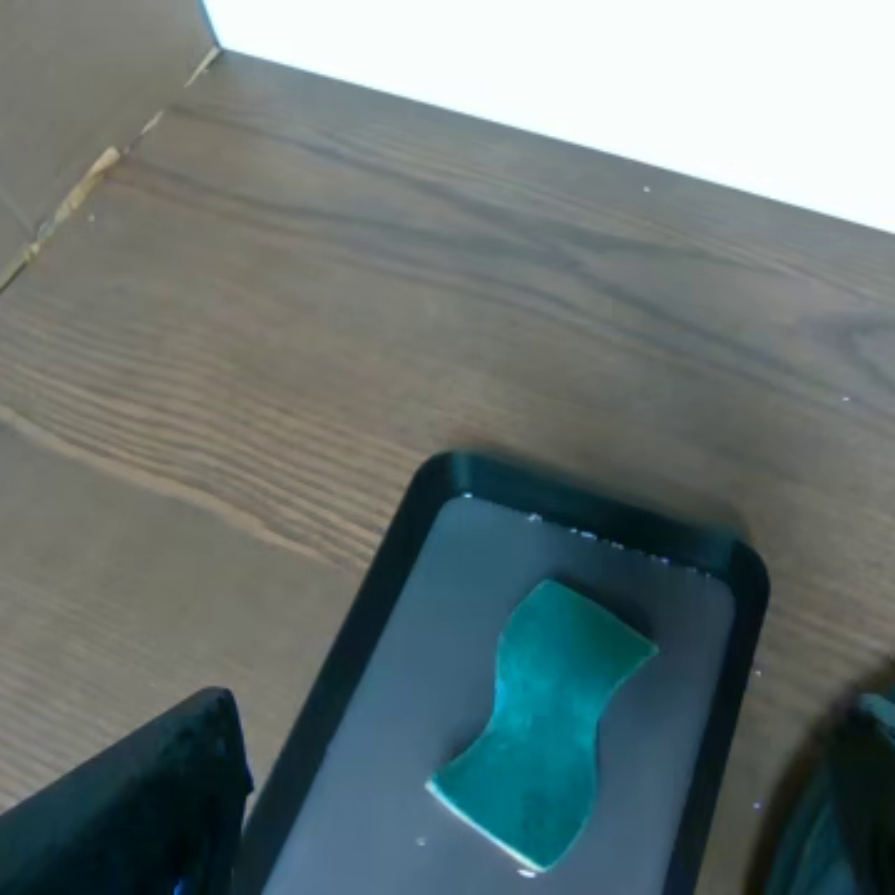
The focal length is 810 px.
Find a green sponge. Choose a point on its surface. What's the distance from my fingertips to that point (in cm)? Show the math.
Where the fingertips would meet: pixel (530, 734), depth ≈ 9.5 cm
Green sponge: pixel (518, 784), depth ≈ 36.2 cm
Ahead = object depth - fingertip depth = 36.2 - 9.5 = 26.7 cm
Right of the fingertips ≈ -0.8 cm
Down from the fingertips ≈ 11.7 cm
Distance = √(ahead² + right² + down²) = √(26.7² + (-0.8)² + 11.7²) = 29.2 cm
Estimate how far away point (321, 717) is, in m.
0.39
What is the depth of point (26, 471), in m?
0.47
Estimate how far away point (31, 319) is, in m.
0.52
